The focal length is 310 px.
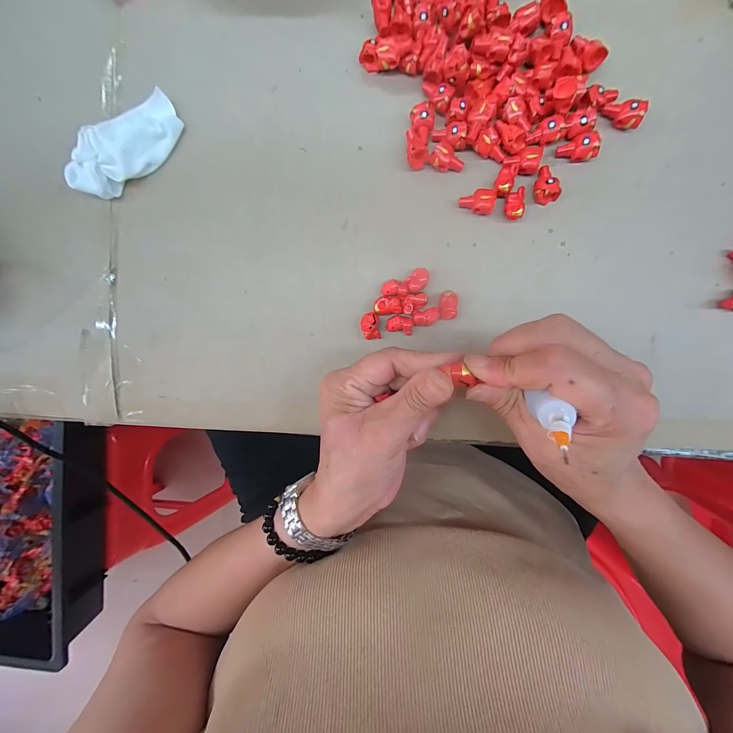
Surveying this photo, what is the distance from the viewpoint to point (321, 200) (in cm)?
24.7

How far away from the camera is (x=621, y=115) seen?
220mm

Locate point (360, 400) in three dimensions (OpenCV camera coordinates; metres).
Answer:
(-0.004, 0.021, 0.190)

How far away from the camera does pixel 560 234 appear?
0.23m

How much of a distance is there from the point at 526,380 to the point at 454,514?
0.497 ft

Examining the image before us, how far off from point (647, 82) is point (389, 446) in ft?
1.05

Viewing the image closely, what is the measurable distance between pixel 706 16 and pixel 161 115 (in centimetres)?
41.0

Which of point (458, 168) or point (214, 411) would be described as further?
point (214, 411)

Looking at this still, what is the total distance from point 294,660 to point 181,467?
1058mm

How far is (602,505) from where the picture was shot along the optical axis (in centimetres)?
18.3

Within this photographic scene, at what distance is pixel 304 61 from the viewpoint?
24.3cm

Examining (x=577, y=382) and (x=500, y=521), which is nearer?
(x=577, y=382)

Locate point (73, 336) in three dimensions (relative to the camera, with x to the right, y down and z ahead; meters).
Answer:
(-0.244, -0.025, 0.260)

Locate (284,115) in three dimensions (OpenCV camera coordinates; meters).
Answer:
(-0.064, -0.196, 0.244)

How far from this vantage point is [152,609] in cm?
25.4

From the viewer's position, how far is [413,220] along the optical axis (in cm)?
24.5

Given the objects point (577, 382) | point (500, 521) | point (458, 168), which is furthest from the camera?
point (500, 521)

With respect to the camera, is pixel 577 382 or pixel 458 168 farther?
pixel 458 168

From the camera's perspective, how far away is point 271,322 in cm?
25.2

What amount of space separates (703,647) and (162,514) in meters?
0.79

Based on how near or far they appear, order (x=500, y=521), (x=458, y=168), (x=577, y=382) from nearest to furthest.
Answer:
(x=577, y=382), (x=458, y=168), (x=500, y=521)

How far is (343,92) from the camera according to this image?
243 mm

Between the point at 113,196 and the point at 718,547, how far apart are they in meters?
0.52
